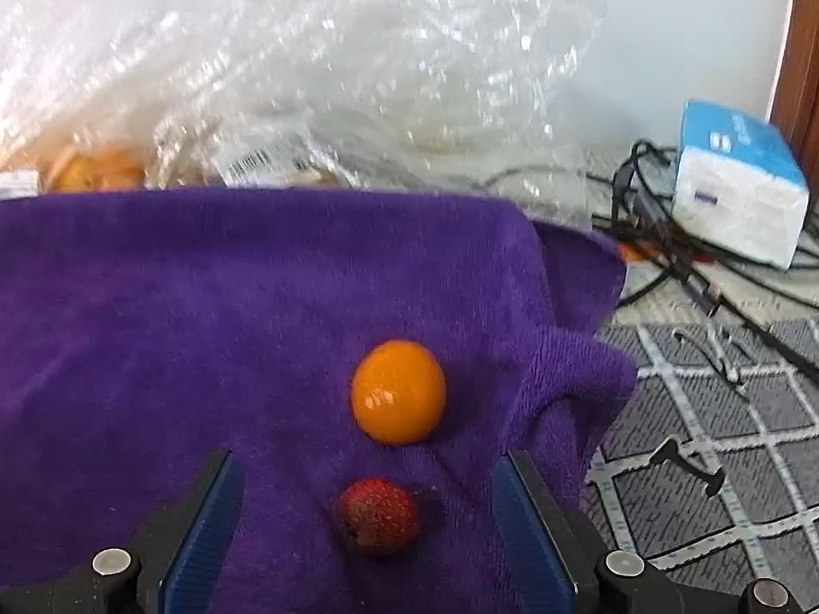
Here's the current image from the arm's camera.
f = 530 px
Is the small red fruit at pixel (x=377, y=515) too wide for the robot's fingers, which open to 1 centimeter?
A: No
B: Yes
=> B
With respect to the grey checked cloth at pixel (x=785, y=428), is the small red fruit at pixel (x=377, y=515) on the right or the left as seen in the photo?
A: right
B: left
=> B
